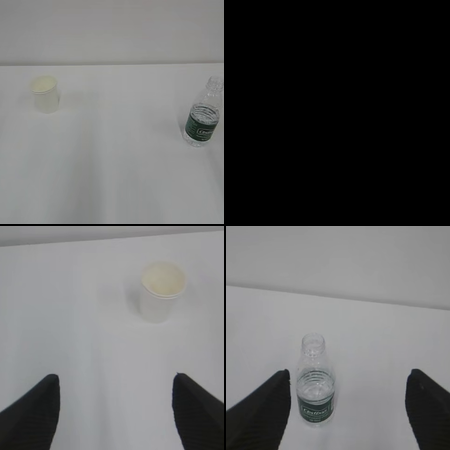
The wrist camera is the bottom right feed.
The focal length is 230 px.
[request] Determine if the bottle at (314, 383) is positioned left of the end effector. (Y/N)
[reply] Y
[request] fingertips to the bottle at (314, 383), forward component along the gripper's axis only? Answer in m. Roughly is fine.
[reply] 0.16
